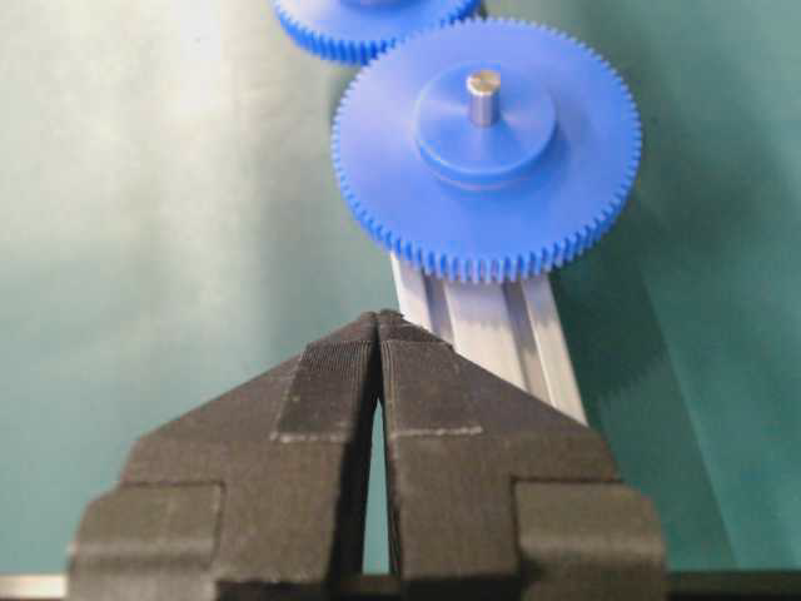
Prompt: Planning a pinch grasp on the larger blue gear located at (498, 203): how wide is it? No need to be exact.
Response: Roughly 12 cm.

